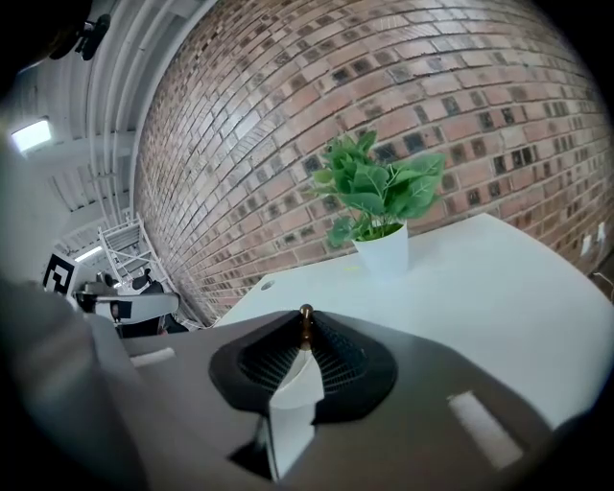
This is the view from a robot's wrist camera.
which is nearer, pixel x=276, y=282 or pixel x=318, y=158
Pixel x=318, y=158
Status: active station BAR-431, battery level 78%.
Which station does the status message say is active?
BAR-431
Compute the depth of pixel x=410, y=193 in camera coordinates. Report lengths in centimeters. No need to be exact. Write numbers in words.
Twenty centimetres
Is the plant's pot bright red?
No, the pot is white.
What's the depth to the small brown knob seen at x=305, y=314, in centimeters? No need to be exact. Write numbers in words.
Eleven centimetres
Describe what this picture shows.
A wide-angle view past a gripper shows a white table with a potted green plant on it, next to a brick wall in a room with exposed white ceiling pipes.
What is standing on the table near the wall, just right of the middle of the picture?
It is a leafy green plant in a pot.
